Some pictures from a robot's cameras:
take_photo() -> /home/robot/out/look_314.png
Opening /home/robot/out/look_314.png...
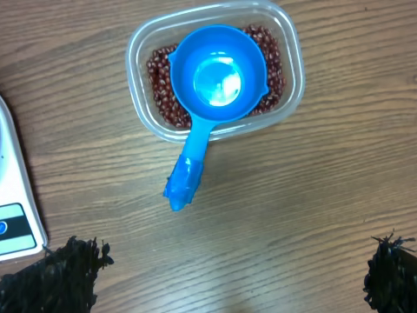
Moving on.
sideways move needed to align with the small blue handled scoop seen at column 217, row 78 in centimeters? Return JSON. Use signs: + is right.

{"right_cm": -2.3}

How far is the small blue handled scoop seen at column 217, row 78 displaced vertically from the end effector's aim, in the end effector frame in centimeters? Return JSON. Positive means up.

{"up_cm": 2.1}

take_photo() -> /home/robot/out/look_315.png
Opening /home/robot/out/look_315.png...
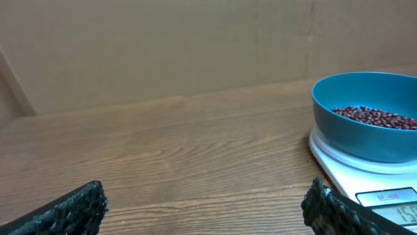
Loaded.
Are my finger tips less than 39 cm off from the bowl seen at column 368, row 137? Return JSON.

{"value": true}

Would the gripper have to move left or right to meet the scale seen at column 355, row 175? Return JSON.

{"value": "right"}

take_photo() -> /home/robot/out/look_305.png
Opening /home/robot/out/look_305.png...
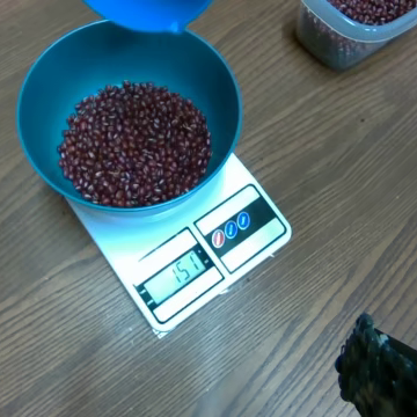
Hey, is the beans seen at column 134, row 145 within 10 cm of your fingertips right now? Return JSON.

{"value": false}

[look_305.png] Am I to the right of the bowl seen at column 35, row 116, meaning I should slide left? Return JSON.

{"value": true}

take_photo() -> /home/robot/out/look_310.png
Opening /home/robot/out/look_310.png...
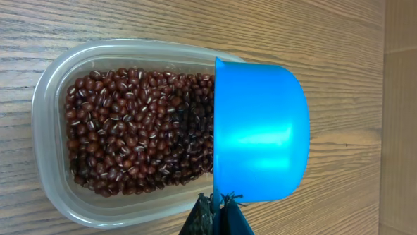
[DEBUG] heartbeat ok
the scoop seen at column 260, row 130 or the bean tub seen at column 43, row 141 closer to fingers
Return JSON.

{"value": "scoop"}

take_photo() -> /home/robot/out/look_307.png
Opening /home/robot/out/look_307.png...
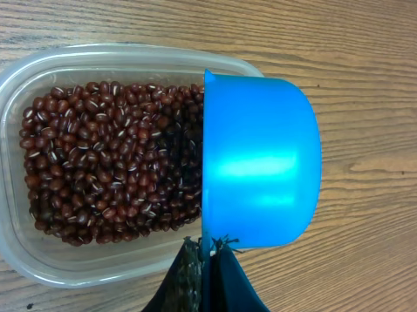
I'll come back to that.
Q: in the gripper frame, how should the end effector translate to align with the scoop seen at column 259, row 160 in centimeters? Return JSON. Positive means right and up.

{"right_cm": 1.7, "up_cm": 2.7}

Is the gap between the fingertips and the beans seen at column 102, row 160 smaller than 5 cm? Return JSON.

{"value": false}

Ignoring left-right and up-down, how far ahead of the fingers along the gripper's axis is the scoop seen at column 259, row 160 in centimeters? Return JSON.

{"value_cm": 1.9}

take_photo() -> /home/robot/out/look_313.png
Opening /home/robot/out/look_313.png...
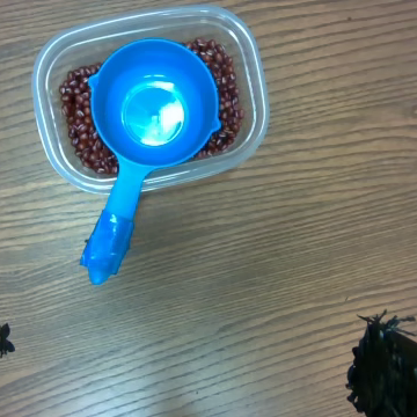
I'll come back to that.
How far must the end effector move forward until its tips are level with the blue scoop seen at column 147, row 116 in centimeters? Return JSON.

{"value_cm": 22.9}

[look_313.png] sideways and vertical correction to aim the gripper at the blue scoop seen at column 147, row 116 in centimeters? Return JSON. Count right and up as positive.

{"right_cm": -2.6, "up_cm": 1.2}

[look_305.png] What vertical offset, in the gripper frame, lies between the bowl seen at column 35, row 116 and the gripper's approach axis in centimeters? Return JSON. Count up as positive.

{"up_cm": 0.9}

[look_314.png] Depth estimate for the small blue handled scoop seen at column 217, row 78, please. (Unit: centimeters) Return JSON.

{"value_cm": 29.4}

